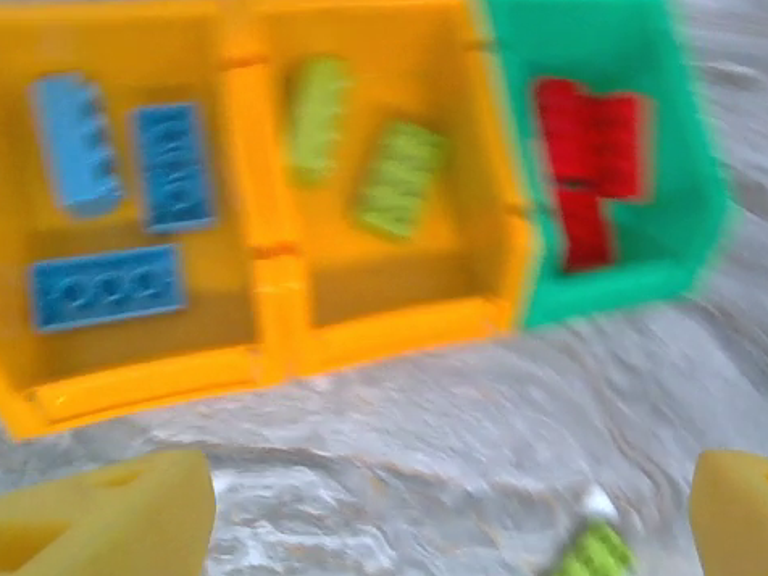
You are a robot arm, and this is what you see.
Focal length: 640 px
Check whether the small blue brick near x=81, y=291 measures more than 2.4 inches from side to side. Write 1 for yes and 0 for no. 0
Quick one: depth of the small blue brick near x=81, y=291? roughly 0.297 metres
